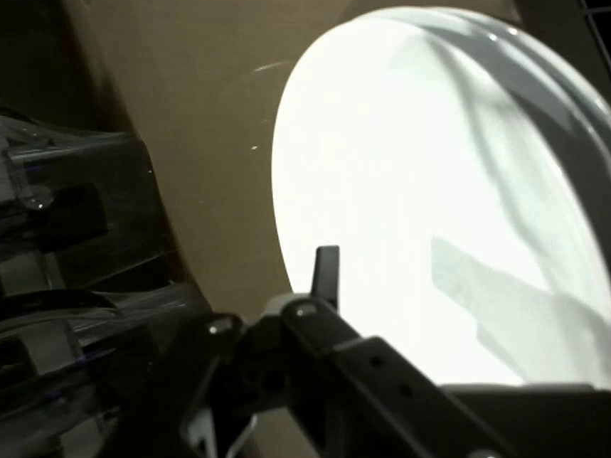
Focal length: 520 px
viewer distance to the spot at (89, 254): 23.3 inches
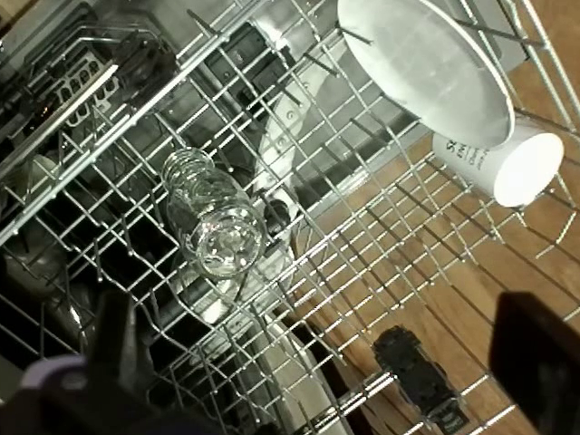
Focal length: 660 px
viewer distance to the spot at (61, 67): 31.5 inches
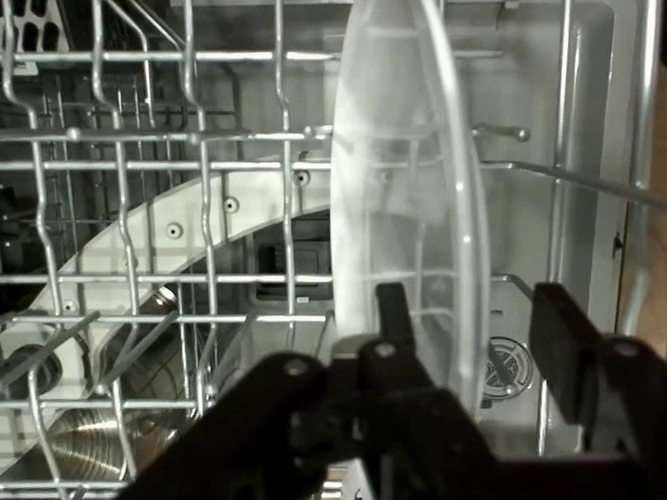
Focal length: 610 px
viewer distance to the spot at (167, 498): 3.4 inches
